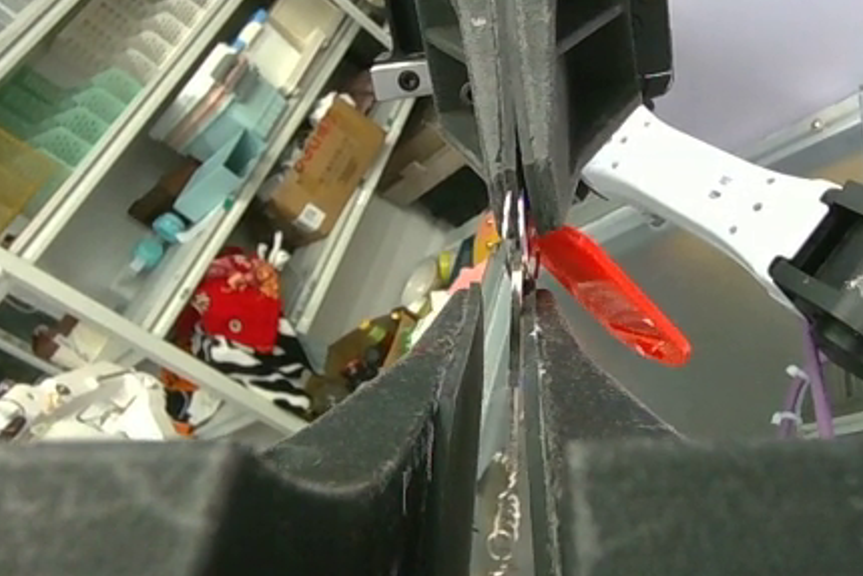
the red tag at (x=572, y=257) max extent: 32 mm
